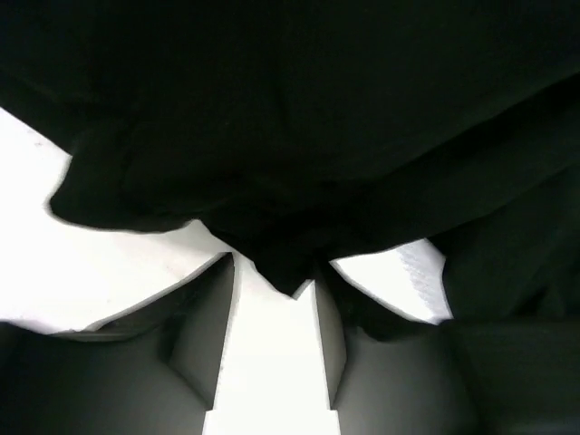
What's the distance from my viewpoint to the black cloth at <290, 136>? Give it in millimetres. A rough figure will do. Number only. 130
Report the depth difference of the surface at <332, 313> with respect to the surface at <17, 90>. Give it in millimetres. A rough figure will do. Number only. -44
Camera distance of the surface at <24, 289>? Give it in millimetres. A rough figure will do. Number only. 173
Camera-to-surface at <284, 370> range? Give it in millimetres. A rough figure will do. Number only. 184
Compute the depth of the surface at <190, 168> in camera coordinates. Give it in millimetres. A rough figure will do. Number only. 138
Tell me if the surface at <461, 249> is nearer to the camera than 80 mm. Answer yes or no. No
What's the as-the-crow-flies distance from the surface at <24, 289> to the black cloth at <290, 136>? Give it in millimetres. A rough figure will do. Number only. 153
